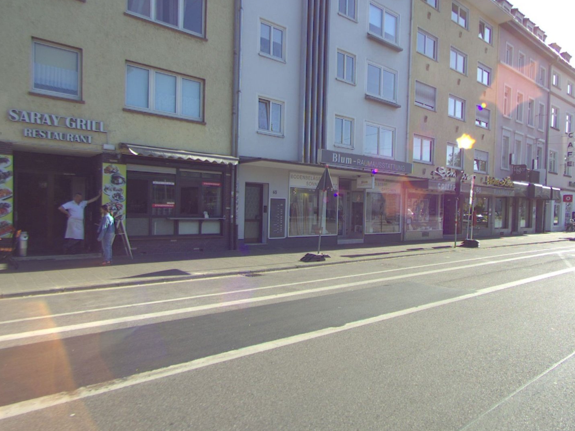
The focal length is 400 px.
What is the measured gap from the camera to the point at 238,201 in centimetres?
1424

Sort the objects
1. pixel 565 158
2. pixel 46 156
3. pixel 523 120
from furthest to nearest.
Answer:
pixel 565 158
pixel 523 120
pixel 46 156

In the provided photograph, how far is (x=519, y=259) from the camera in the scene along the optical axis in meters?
13.8

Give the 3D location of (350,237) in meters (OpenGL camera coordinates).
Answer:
(2.97, -1.01, -18.78)

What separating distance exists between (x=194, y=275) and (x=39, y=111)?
5.89 meters

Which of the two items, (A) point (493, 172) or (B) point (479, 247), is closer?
(B) point (479, 247)

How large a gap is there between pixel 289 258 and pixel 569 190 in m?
36.3

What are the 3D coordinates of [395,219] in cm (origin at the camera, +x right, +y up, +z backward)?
(564, -19, -2079)

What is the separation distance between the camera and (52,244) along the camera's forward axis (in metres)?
12.1

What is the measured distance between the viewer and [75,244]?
43.2 ft

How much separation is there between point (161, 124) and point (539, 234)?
27.2 m

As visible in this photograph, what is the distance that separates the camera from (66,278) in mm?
8663

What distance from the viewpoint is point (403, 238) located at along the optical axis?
2074 centimetres

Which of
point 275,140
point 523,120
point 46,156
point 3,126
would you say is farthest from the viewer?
point 523,120

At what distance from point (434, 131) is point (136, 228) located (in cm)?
1704

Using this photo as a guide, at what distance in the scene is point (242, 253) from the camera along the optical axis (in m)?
13.2

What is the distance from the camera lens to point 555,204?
116 ft

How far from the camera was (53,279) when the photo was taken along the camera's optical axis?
8555mm

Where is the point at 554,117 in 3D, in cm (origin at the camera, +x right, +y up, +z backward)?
(2328, 822, -3472)

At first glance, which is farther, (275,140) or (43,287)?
(275,140)

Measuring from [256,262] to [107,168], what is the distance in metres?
5.00

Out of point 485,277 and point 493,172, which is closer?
point 485,277

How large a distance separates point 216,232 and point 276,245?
2.64 m
